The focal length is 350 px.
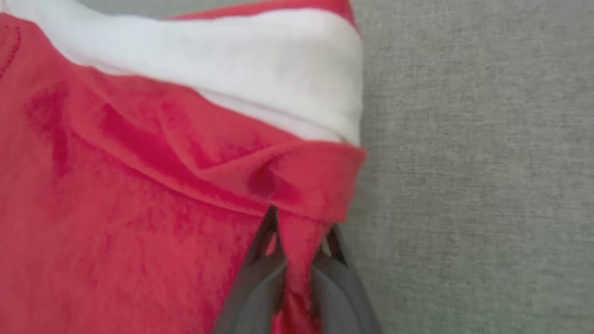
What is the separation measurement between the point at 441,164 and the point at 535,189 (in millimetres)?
28

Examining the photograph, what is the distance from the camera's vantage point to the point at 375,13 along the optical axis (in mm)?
156

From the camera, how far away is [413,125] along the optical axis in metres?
0.13

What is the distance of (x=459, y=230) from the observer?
0.345 ft

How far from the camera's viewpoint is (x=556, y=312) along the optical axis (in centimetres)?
8.7

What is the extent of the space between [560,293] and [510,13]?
0.10 m

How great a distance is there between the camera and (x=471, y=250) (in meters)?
0.10

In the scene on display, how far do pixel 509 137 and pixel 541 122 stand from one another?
0.01 meters

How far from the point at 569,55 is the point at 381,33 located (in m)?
0.07

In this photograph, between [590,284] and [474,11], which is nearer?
[590,284]

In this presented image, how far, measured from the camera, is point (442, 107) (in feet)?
0.41

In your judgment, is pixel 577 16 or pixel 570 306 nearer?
pixel 570 306

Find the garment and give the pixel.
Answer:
(98, 226)

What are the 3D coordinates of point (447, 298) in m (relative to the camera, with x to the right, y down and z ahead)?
(0.044, 0.038, 0.100)

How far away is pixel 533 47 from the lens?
0.385 ft

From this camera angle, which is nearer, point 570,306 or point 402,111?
point 570,306

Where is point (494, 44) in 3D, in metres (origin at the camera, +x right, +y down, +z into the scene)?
(0.069, -0.043, 0.124)

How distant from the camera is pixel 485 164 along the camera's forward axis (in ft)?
0.36
